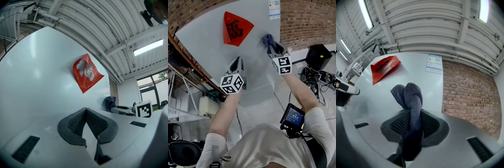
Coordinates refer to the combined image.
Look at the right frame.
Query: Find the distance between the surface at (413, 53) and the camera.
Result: I'd estimate 25.2cm.
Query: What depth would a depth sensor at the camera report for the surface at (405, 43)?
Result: It's 98.1cm away.
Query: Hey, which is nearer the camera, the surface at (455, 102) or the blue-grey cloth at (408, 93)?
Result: The blue-grey cloth at (408, 93) is closest.
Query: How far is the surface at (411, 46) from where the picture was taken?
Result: It's about 118.2cm away.
